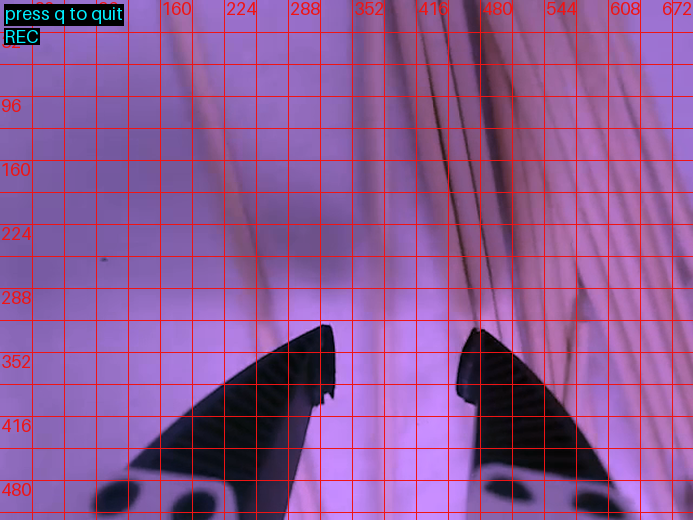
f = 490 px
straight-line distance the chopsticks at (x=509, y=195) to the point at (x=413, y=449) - 87 millimetres.
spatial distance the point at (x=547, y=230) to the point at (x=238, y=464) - 107 millimetres.
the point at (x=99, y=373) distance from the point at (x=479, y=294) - 115 millimetres.
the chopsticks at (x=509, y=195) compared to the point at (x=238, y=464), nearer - The point at (x=238, y=464).
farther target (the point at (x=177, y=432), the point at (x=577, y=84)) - The point at (x=577, y=84).
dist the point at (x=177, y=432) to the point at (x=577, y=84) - 132 millimetres.
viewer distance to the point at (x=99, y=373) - 143 millimetres.
